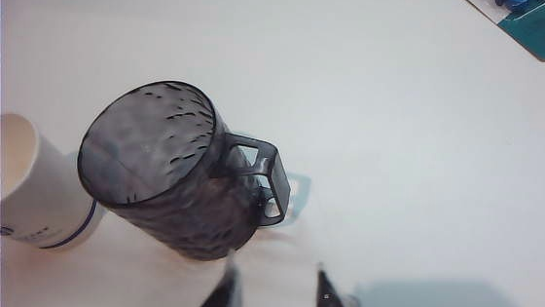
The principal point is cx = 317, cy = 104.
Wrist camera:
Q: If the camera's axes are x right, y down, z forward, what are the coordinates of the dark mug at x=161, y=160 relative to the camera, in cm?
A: (-10.5, 3.7, 29.8)
